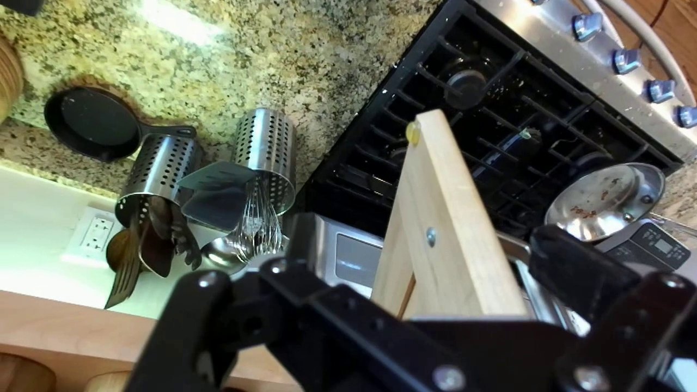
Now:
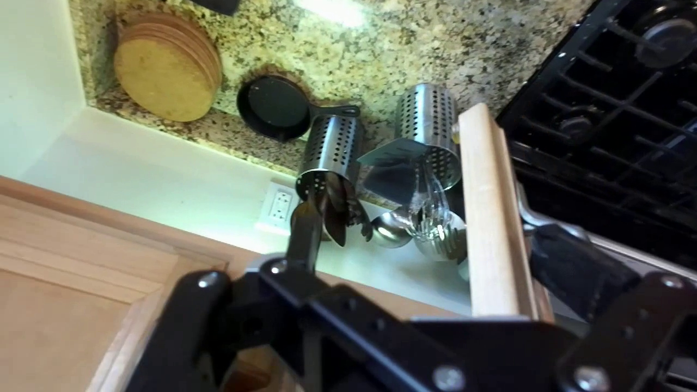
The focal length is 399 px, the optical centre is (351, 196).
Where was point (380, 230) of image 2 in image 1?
[211, 256]
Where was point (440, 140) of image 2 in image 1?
[272, 164]
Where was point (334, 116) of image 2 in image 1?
[168, 136]
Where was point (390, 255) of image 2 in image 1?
hidden
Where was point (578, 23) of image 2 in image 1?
[396, 65]
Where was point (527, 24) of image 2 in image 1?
[354, 61]
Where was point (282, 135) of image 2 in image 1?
[105, 154]
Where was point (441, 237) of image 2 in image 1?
hidden
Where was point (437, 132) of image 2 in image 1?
[269, 157]
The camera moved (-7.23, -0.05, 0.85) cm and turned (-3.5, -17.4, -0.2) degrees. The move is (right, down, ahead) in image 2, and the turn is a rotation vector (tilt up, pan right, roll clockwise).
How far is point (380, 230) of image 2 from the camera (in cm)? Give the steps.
In image 1: (211, 256)
Lens distortion: small
Corrected for the turn = (211, 256) rotated by (3.5, 17.4, 0.2) degrees = (338, 228)
Disparity in x = 338 − 380 = -42 px
Pixels from centre = 338 − 351 = -13 px
Depth = (focal length × move right − pixels from centre × move ahead) / disparity = (399 × (-7.23) − (-13) × 0.85) / (-42) = (-2884.77 − (-11.05)) / (-42) = -2873.72 / (-42) = 68.4 cm
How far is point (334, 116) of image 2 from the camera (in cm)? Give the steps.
In image 1: (168, 136)
Lens distortion: small
Corrected for the turn = (168, 136) rotated by (3.5, 17.4, 0.2) degrees = (299, 116)
Disparity in x = 299 − 334 = -35 px
Pixels from centre = 299 − 351 = -52 px
Depth = (focal length × move right − pixels from centre × move ahead) / disparity = (399 × (-7.23) − (-52) × 0.85) / (-35) = (-2884.77 − (-44.2)) / (-35) = -2840.57 / (-35) = 81.2 cm
